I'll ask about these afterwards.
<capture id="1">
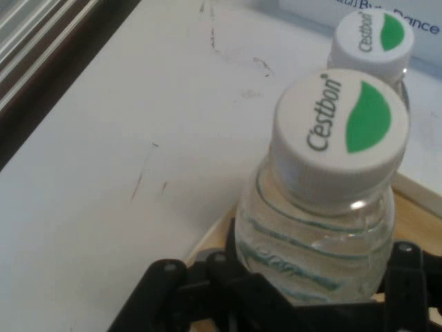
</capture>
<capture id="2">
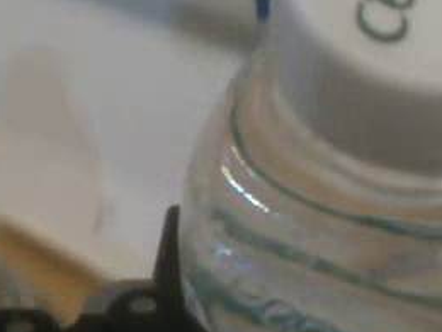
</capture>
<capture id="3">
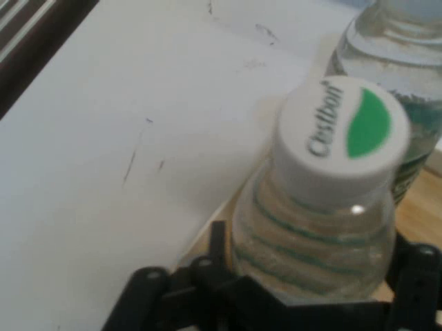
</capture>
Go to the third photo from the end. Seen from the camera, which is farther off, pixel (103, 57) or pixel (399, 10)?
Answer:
pixel (103, 57)
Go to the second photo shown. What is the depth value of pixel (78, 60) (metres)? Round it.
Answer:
0.49
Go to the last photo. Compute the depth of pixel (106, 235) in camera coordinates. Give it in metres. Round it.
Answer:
0.30
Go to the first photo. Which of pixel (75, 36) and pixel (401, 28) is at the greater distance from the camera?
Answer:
pixel (75, 36)
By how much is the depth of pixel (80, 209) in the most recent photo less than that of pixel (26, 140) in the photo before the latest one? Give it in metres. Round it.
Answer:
0.17
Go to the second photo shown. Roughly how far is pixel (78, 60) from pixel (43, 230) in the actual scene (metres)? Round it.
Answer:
0.08
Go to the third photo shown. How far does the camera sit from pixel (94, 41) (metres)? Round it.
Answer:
0.39
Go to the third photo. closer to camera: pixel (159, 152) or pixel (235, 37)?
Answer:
pixel (159, 152)
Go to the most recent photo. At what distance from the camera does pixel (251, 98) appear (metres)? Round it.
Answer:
0.35
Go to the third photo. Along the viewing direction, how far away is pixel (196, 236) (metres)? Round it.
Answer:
0.29
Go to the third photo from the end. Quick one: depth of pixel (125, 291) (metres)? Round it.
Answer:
0.32
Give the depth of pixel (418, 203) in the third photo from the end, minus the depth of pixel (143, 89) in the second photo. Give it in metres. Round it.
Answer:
-0.15
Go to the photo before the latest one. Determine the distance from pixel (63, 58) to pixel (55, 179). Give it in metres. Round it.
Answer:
0.06
